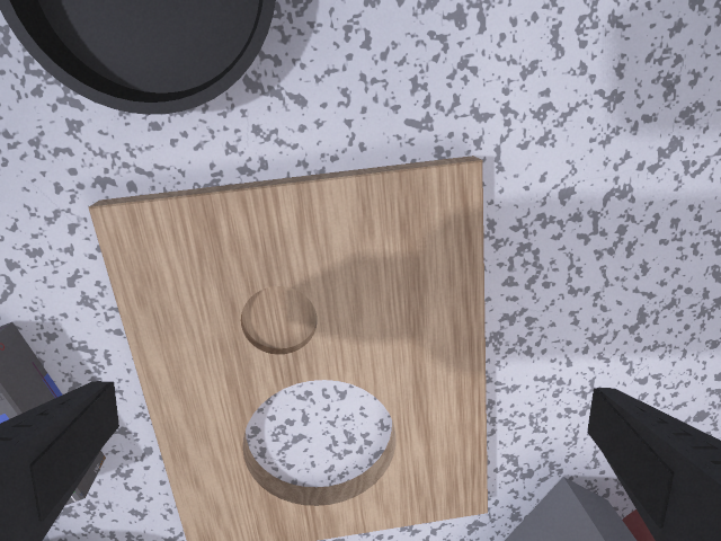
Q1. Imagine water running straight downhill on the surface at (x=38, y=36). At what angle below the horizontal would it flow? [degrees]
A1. 80°

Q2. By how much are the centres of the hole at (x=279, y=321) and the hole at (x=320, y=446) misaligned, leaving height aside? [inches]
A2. 2 inches

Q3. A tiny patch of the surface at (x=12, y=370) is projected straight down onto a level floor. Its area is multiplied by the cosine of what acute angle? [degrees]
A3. 90°

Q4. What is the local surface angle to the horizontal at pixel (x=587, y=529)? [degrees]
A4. 90°

